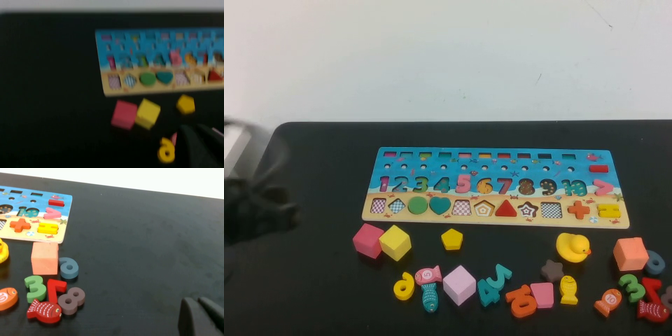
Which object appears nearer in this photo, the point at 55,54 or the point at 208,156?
the point at 208,156

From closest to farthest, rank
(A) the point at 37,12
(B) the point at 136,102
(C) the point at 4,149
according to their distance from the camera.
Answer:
(C) the point at 4,149
(B) the point at 136,102
(A) the point at 37,12

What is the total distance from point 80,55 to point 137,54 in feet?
0.466

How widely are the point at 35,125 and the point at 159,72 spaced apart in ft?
0.962

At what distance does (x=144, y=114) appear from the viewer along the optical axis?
0.400m

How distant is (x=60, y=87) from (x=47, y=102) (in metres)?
0.042

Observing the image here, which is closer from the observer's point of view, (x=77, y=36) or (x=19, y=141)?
(x=19, y=141)

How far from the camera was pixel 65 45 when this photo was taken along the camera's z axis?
513 mm

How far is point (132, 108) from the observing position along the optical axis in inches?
15.88

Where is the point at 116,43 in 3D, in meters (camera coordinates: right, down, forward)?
(0.008, -0.109, 0.543)

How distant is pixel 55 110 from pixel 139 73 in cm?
20.8

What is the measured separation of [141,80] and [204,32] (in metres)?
0.277

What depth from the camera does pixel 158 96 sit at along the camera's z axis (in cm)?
46.6

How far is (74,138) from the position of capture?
0.389 m

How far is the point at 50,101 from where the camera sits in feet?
1.389

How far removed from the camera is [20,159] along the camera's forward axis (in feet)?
1.170

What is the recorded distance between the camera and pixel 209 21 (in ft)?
2.132

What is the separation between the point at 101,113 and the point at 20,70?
195mm

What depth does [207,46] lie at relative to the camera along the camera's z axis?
582 mm

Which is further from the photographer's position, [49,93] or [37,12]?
[37,12]

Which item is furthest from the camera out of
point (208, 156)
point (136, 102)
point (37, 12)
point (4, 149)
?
point (37, 12)

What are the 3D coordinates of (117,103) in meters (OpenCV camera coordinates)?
(0.010, 0.033, 0.405)

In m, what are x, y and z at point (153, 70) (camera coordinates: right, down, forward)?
(0.097, -0.038, 0.509)
